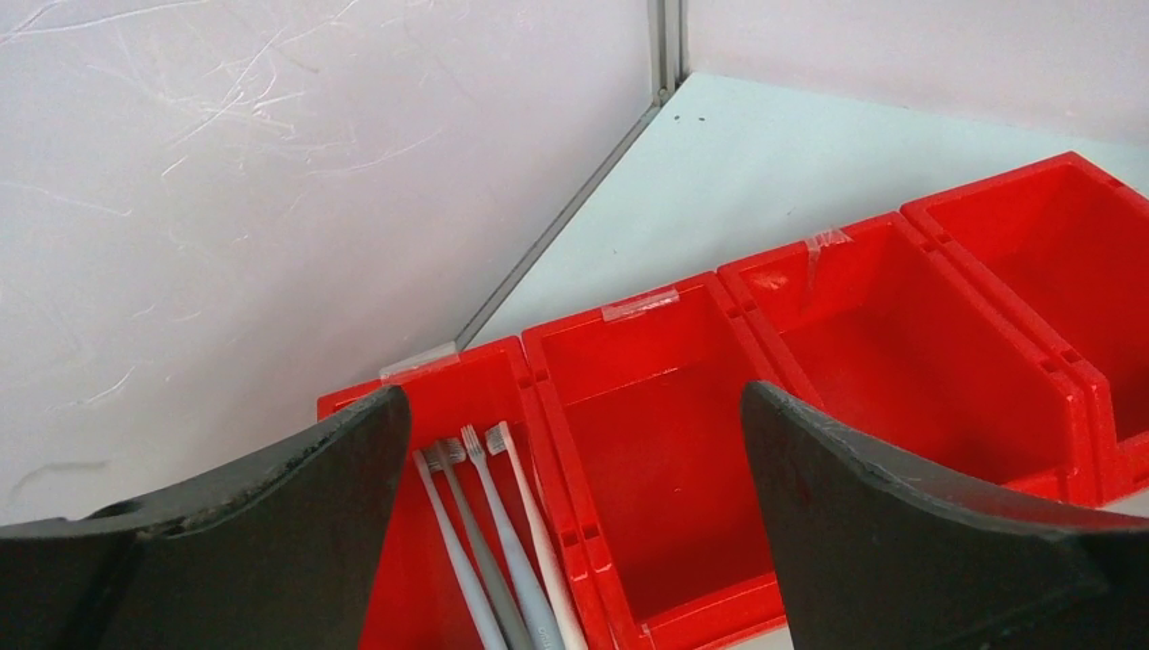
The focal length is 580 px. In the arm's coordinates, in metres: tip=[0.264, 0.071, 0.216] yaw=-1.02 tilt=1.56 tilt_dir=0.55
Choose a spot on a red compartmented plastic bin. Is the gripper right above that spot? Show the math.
Red compartmented plastic bin: pixel (651, 461)
Going straight down, the gripper lands at: (636, 607)
Offset right in the image ≈ 0.015 m
Offset up in the image ≈ 0.084 m
Image right, in the arm's axes = (cos(yaw), sin(yaw)) = (cos(-1.02), sin(-1.02)) = (0.523, -0.852)
Image up, in the arm's axes = (-sin(yaw), cos(yaw)) = (0.852, 0.523)
Move = offset right × image right + offset up × image up = 0.015 × (0.523, -0.852) + 0.084 × (0.852, 0.523) = (0.079, 0.031) m
Target = tip + move = (0.264, 0.071) + (0.079, 0.031) = (0.343, 0.102) m
Distance to move = √(0.079² + 0.031²) = 0.085 m
Lined up (within 0.02 m)? 0.085 ≥ 0.02, so no
